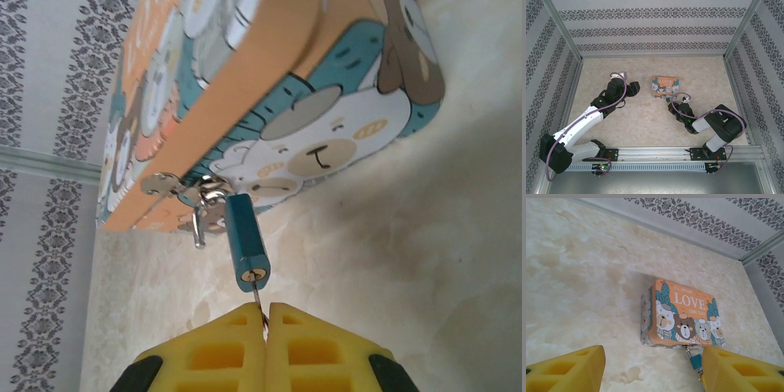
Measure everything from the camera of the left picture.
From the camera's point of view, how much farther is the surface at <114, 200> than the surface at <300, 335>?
~7.7 cm
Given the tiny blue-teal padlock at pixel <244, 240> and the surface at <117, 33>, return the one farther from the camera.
The surface at <117, 33>
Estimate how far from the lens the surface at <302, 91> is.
~8.7 cm
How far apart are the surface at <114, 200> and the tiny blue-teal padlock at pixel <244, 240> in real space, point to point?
~8.2 cm
